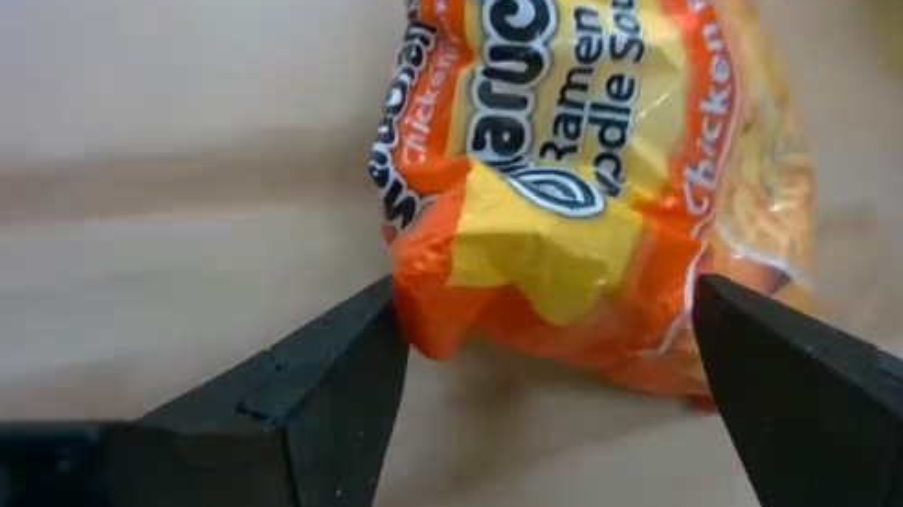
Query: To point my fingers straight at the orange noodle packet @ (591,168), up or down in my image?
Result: Go up to aim at the orange noodle packet @ (591,168).
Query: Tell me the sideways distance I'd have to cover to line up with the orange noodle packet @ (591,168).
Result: Close to 0.6 centimetres to the right.
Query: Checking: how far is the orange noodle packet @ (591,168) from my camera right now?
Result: The depth is 10.5 centimetres.
